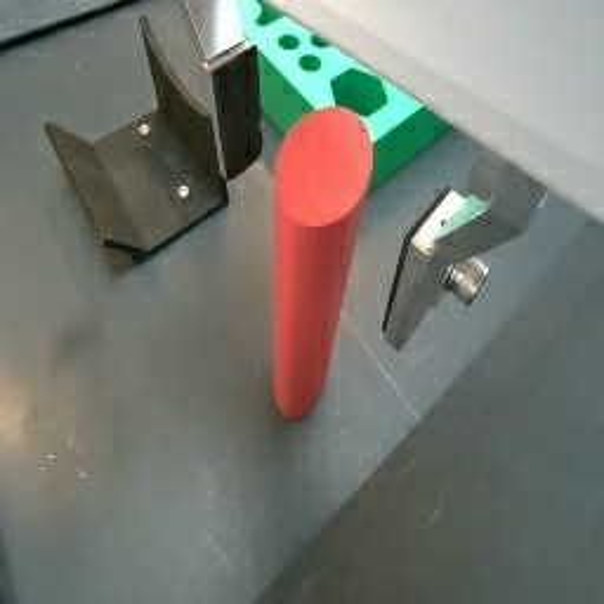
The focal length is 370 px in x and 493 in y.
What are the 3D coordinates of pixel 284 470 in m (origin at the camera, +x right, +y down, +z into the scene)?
(-0.007, 0.083, 0.241)

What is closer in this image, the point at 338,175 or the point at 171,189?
the point at 338,175

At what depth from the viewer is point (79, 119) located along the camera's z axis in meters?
0.367

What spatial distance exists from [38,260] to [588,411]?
0.385 metres

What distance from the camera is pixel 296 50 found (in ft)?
1.136

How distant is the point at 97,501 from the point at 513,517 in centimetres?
23.3

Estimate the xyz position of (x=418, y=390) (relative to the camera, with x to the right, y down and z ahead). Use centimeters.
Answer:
(9.0, 4.8, 26.7)

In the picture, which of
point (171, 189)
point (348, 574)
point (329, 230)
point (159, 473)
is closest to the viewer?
point (329, 230)

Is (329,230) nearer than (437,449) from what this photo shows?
Yes

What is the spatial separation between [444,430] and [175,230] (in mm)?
235

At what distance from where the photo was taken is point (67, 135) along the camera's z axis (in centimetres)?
31.8

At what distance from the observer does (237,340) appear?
0.277 metres

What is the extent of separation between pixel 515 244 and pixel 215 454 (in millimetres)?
287

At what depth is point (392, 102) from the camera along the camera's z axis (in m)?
0.320

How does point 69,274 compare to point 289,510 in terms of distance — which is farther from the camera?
point 69,274

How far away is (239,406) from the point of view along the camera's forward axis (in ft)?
0.841

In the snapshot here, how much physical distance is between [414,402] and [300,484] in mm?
92

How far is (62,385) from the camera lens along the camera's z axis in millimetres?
257

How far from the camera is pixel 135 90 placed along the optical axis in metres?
0.390

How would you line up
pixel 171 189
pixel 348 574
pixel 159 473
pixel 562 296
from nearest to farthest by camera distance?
pixel 348 574 → pixel 159 473 → pixel 562 296 → pixel 171 189

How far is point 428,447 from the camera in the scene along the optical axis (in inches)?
8.97

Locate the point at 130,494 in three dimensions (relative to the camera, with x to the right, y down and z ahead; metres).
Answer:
(-0.103, 0.091, 0.230)

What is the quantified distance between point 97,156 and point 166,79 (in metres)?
0.086
